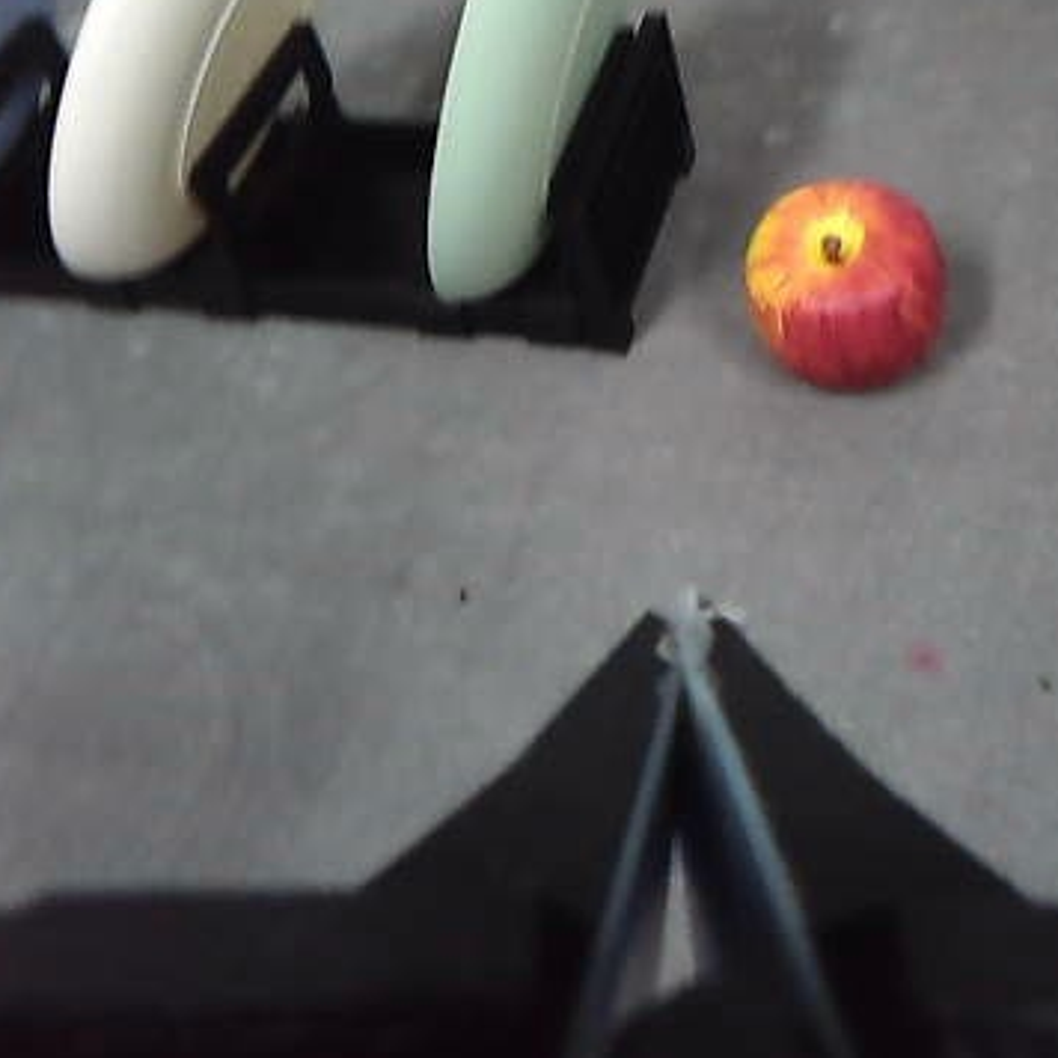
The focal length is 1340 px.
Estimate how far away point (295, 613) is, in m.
0.467
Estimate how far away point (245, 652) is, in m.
0.460
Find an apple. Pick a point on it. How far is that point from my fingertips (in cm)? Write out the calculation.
Where the fingertips would meet: at (697, 640), depth ≈ 13.4 cm
Apple: at (842, 254), depth ≈ 45.7 cm
Forward = object depth - fingertip depth = 45.7 - 13.4 = 32.3 cm
Right of the fingertips ≈ 4.9 cm
Down from the fingertips ≈ -7.0 cm
Total distance = sqrt(forward^2 + right^2 + down^2) = sqrt(32.3^2 + 4.9^2 + (-7.0)^2) = 33.4 cm
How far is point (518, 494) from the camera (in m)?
0.487
